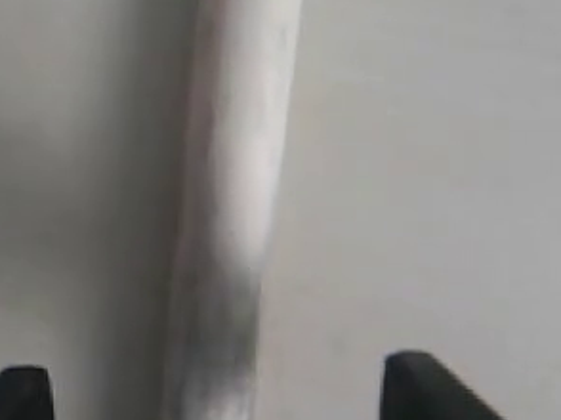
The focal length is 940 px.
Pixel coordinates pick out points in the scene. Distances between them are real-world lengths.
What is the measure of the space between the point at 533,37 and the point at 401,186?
30 mm

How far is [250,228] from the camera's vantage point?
0.148 m

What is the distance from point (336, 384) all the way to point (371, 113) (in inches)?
1.74

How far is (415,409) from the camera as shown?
4.11 inches

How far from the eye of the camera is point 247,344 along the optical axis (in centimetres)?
15.2

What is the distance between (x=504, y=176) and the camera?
0.494 ft

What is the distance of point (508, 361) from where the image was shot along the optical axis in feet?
0.514

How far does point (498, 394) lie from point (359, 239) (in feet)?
0.113

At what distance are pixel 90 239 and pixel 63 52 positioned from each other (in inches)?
1.16

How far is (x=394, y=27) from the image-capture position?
0.144 m

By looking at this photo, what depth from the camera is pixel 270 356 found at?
0.502 feet

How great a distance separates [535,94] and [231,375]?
0.212 ft

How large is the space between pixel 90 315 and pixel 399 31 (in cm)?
6.6

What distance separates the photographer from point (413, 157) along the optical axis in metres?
0.149

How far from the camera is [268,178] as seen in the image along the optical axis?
147 mm

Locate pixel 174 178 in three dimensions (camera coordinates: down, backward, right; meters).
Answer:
(-0.005, -0.146, -0.017)

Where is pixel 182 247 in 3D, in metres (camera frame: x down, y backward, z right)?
(0.006, -0.147, -0.015)

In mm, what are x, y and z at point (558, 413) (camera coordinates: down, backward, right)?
(33, -159, 44)
